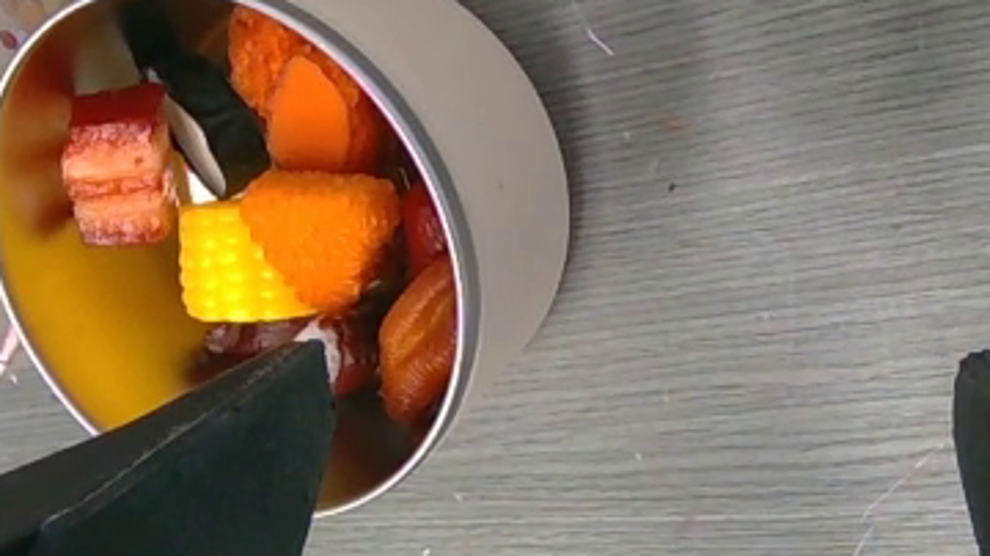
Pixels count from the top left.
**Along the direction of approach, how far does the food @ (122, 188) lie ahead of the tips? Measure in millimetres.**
about 77mm

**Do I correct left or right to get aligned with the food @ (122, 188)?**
left

